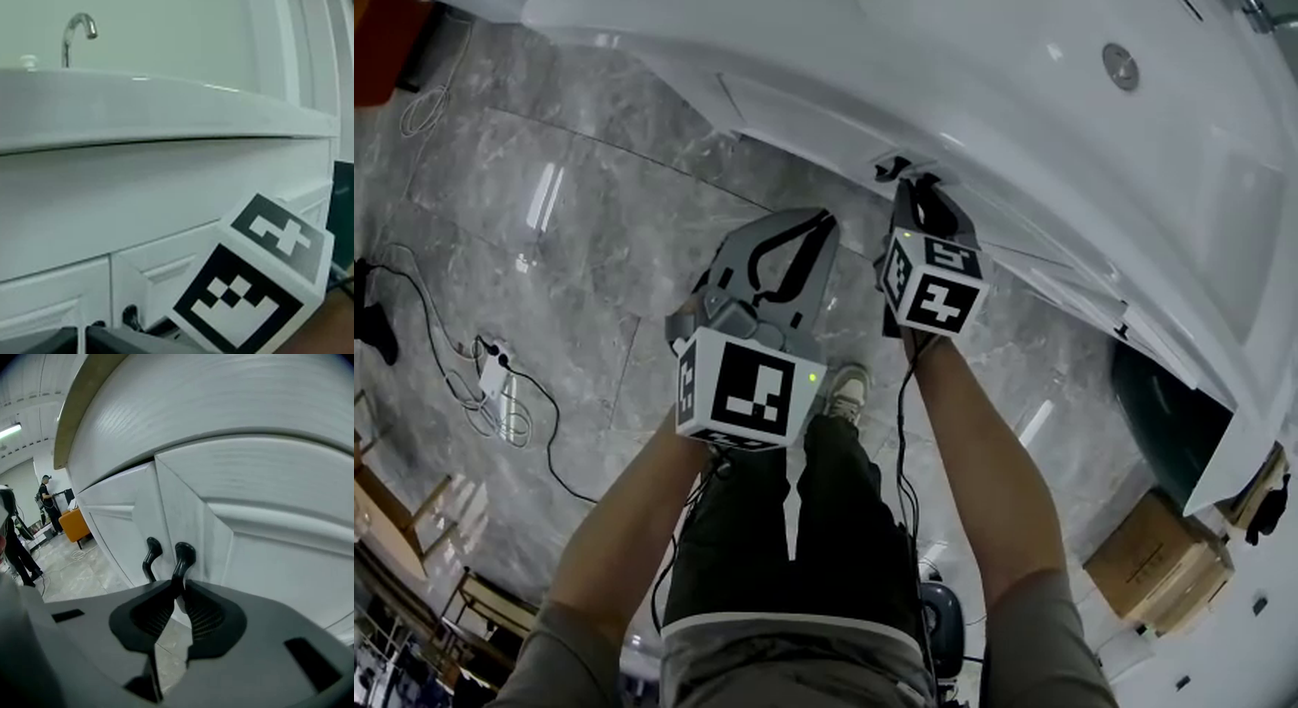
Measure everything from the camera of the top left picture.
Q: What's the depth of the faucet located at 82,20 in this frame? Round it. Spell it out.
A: Forty-eight centimetres.
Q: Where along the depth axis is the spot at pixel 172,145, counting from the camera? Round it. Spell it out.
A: Twenty-four centimetres.
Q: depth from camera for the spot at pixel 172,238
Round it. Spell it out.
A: Twenty-five centimetres.
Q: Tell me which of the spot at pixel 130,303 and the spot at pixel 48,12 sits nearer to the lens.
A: The spot at pixel 130,303.
